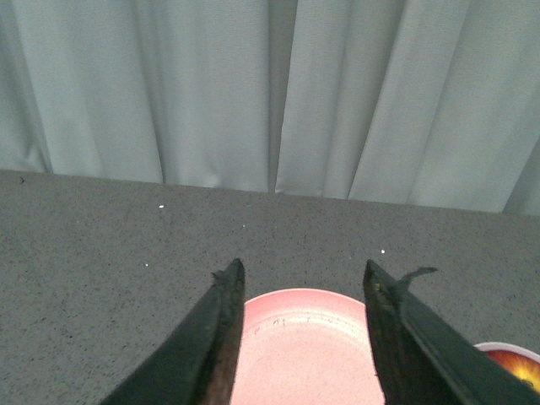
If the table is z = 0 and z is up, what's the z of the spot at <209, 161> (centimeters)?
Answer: roughly 4.9 cm
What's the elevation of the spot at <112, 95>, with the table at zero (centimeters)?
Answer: roughly 15.6 cm
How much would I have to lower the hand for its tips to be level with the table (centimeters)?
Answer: roughly 24.9 cm
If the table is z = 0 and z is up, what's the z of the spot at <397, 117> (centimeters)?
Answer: roughly 15.8 cm
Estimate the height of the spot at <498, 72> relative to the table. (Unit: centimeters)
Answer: roughly 22.8 cm
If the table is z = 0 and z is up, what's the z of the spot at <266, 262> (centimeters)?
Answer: roughly 0.0 cm
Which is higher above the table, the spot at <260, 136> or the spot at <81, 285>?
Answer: the spot at <260, 136>
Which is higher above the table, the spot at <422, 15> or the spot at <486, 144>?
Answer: the spot at <422, 15>
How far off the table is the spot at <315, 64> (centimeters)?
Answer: roughly 22.3 cm
